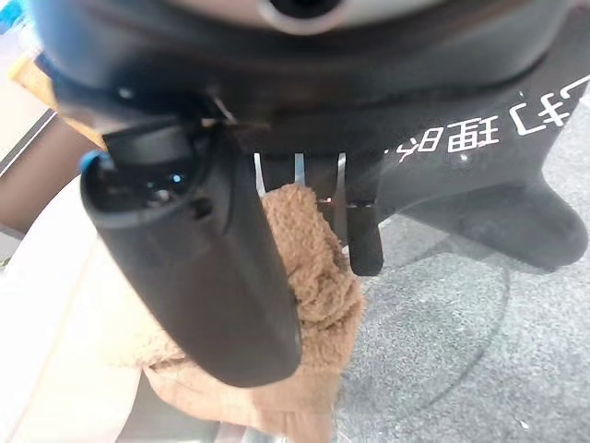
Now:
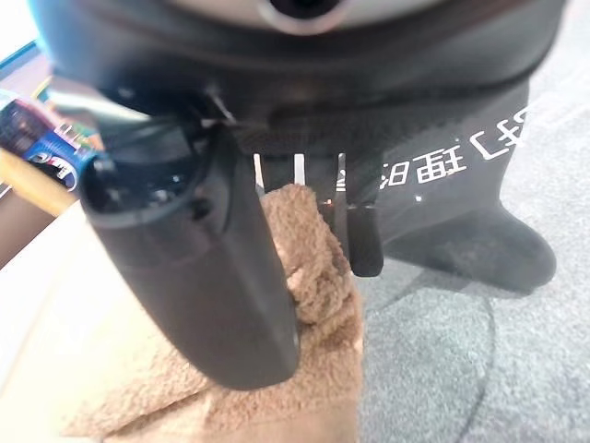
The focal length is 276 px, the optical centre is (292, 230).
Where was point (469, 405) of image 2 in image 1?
[466, 362]
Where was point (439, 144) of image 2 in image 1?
[477, 112]
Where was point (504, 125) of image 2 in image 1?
[549, 99]
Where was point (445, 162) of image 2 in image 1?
[479, 133]
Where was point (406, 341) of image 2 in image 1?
[416, 300]
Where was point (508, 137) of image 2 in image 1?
[549, 113]
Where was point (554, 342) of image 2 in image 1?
[565, 320]
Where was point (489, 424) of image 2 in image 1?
[481, 380]
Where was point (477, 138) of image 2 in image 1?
[518, 111]
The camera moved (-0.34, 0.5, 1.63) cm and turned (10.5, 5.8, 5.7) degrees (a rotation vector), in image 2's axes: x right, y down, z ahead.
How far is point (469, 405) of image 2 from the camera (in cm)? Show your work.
In image 1: (466, 362)
Lens distortion: small
Without the rotation = (466, 362) rotated by (-10.5, -5.8, -5.7) degrees = (460, 402)
Disparity in x = 460 - 469 = -9 px, too small to triangulate
Estimated depth ≈ 35.2 cm
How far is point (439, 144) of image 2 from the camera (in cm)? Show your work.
In image 1: (477, 112)
Lens distortion: small
Without the rotation = (477, 112) rotated by (-10.5, -5.8, -5.7) degrees = (421, 159)
Disparity in x = 421 - 439 = -18 px
Pixels from centre = 421 - 292 = 129 px
Depth = (focal length * move right - pixels from centre * move ahead) / disparity = (276 * (-0.34) - 129 * 1.63) / (-18) = (-93.84 - 210.27) / (-18) = -304.11 / (-18) = 16.9 cm
